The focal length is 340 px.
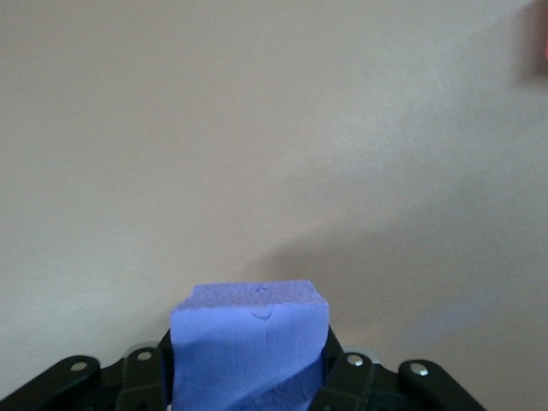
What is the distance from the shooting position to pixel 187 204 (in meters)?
0.240

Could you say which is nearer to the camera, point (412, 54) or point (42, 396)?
point (42, 396)

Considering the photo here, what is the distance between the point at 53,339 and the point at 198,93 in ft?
0.644

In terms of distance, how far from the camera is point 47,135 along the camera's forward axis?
0.239 metres

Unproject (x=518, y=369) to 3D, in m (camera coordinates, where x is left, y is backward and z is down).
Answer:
(-0.174, -0.241, 0.117)

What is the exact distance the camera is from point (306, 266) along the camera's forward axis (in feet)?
0.789

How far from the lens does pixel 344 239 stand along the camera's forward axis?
0.243 m

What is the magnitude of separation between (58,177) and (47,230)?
37 millimetres

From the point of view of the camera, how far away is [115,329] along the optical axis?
231mm

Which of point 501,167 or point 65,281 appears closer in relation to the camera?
point 65,281

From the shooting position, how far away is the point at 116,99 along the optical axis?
24.3cm

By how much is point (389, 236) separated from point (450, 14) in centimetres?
17.7

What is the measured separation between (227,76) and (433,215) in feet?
0.591

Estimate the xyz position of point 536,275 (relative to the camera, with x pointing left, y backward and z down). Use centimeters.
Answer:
(-19.2, -24.7, 5.1)

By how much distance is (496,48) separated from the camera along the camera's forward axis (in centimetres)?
26.0

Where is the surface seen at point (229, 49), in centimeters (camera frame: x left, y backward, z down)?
(3.3, -25.0, -11.4)

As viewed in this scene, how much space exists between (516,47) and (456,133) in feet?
0.278

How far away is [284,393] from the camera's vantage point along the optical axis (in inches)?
4.81

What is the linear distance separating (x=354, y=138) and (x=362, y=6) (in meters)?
0.102

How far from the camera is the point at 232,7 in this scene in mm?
252

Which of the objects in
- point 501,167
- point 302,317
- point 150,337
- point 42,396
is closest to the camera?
point 42,396

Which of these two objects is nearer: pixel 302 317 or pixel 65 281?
pixel 302 317

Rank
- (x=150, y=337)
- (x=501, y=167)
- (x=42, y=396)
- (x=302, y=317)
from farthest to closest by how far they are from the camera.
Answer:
(x=501, y=167) > (x=150, y=337) > (x=302, y=317) > (x=42, y=396)
